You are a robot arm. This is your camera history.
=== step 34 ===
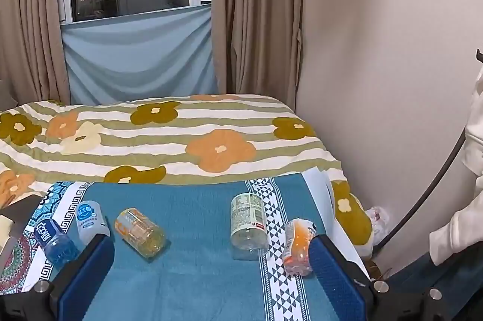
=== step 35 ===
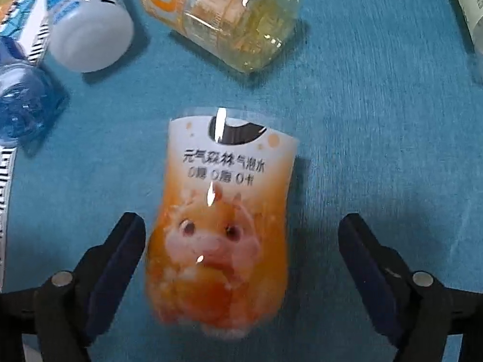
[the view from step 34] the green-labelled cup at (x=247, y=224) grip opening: 5.9 centimeters
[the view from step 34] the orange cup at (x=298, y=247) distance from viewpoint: 32.9 centimeters
